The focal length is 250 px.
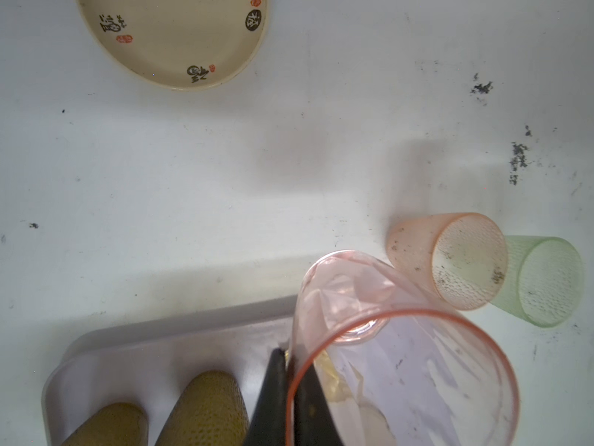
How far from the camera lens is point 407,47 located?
0.265 meters

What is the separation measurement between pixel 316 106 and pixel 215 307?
0.677 feet

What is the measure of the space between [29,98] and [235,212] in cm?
18.5

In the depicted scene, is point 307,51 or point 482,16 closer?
point 307,51

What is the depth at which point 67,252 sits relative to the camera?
206 millimetres

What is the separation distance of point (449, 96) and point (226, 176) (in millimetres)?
256

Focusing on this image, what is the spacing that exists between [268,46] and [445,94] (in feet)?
0.647

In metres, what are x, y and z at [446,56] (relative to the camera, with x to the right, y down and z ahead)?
(0.164, -0.171, 0.277)

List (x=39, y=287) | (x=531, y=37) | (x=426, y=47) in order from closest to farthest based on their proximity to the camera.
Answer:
(x=39, y=287) < (x=426, y=47) < (x=531, y=37)

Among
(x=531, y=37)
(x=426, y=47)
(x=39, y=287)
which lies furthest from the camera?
(x=531, y=37)

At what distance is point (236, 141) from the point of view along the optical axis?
232mm

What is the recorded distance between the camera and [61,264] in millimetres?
205

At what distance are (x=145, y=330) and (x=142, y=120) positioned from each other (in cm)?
17.6

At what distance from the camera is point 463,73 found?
0.283 m

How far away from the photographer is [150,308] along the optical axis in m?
0.223

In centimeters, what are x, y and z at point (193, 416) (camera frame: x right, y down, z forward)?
(-7.2, 12.5, 17.3)

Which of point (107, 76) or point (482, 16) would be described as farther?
point (482, 16)

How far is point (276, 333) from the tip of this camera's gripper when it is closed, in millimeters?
163

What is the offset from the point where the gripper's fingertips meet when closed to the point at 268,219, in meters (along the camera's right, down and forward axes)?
(-0.025, -0.052, 0.146)

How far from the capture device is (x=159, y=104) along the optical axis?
0.705 feet

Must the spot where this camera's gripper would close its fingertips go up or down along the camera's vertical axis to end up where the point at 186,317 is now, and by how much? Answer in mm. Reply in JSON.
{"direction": "down", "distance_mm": 34}

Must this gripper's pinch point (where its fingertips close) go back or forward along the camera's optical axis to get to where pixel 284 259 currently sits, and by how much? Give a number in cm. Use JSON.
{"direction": "forward", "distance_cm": 15.2}

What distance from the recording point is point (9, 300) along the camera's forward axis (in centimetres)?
19.9

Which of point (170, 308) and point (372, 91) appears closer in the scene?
point (170, 308)

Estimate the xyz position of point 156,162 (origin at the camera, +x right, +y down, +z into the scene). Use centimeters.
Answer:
(-12.5, -5.1, 21.7)

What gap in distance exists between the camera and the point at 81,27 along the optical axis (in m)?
0.198

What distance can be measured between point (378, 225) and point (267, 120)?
152 millimetres
